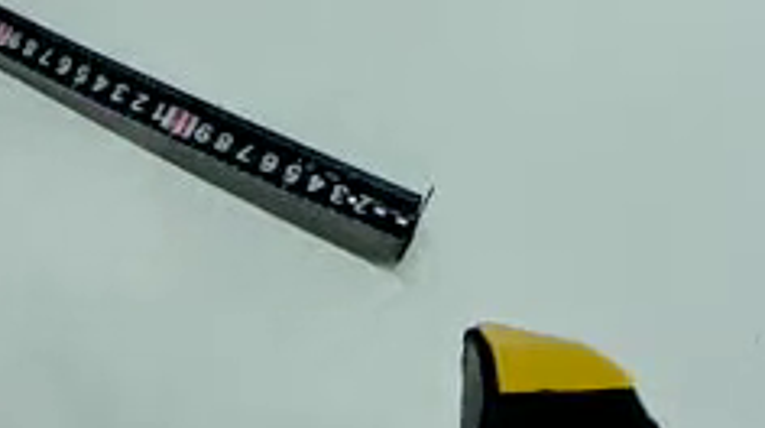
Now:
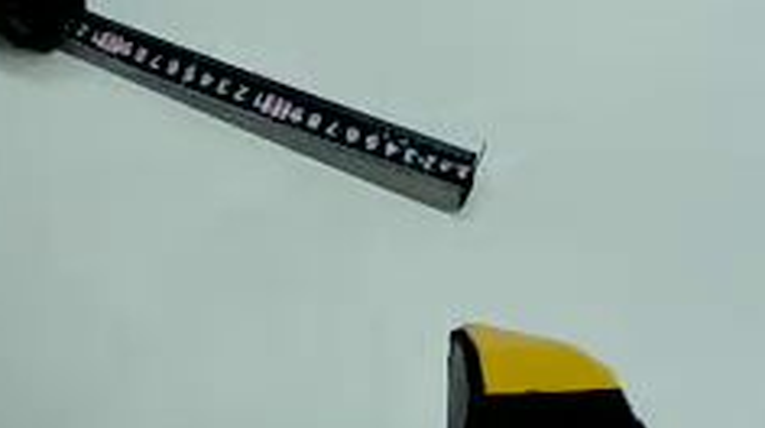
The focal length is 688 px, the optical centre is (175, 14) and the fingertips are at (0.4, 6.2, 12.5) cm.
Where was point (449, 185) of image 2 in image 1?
[384, 234]
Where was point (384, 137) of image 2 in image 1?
[307, 168]
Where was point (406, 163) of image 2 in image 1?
[334, 204]
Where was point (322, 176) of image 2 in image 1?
[234, 209]
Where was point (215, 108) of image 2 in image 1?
[109, 119]
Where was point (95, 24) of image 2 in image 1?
out of view
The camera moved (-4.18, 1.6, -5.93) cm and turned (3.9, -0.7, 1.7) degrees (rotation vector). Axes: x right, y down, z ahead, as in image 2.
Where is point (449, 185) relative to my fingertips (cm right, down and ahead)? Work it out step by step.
In image 1: (384, 234)
Lens distortion: noticeable, but triangulation still works here
Without the rotation = (384, 234) rotated by (-3.9, 0.7, -1.7) degrees = (406, 281)
Shift in y = 281 − 185 = 96 px
Pixels from centre = 281 − 14 = 267 px
Depth = (focal length × move down − pixels from centre × move ahead) ÷ shift = (688 × 1.6 − 267 × (-5.93)) ÷ 96 = (1100.8 − (-1583.31)) ÷ 96 = 2684.11 ÷ 96 = 28.0 cm
Right of the camera ≈ 12.0 cm
Down from the camera ≈ 7.5 cm
Offset = (right, down, depth) − fingertips = (12.0, 7.5, 28.0) − (0.4, 6.2, 12.5) = (11.6, 1.3, 15.5) cm
Between the fingers? no
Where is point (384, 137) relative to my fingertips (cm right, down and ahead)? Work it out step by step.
In image 1: (307, 168)
Lens distortion: small
Without the rotation = (307, 168) rotated by (-3.9, 0.7, -1.7) degrees = (323, 214)
Shift in y = 214 − 137 = 77 px
Pixels from centre = 214 − 14 = 200 px
Depth = (focal length × move down − pixels from centre × move ahead) ÷ shift = (688 × 1.6 − 200 × (-5.93)) ÷ 77 = (1100.8 − (-1186)) ÷ 77 = 2286.8 ÷ 77 = 29.7 cm
Right of the camera ≈ 9.4 cm
Down from the camera ≈ 5.6 cm
Offset = (right, down, depth) − fingertips = (9.4, 5.6, 29.7) − (0.4, 6.2, 12.5) = (9.0, -0.6, 17.2) cm
Between the fingers? no
